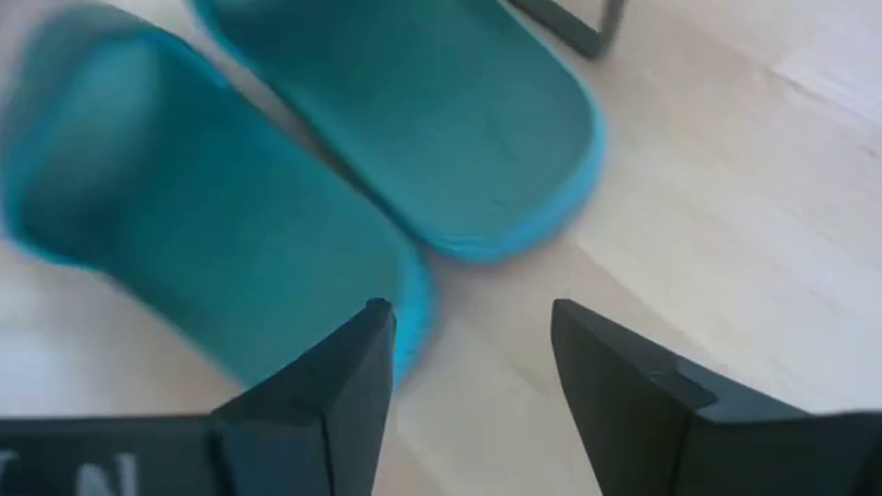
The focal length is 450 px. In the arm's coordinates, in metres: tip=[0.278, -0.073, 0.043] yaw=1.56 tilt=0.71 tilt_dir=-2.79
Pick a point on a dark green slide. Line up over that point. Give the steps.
Dark green slide: at (167, 194)
Where the gripper would land: (516, 344)
Error right in the image ~ -0.133 m
Error up in the image ~ 0.060 m
Image right, in the arm's axes = (cos(yaw), sin(yaw)) = (cos(1.56), sin(1.56)) = (0.011, 1.000)
Image up, in the arm's axes = (-sin(yaw), cos(yaw)) = (-1.000, 0.011)
Move = error right * image right + error up * image up = -0.133 * (0.011, 1.000) + 0.060 * (-1.000, 0.011) = (-0.061, -0.132) m
New position = tip + move = (0.278, -0.073) + (-0.061, -0.132) = (0.217, -0.205) m
Distance to move = sqrt((-0.061)**2 + (-0.132)**2) = 0.145 m
Lined up before the move (within 0.02 m)? 0.145 >= 0.02, so no
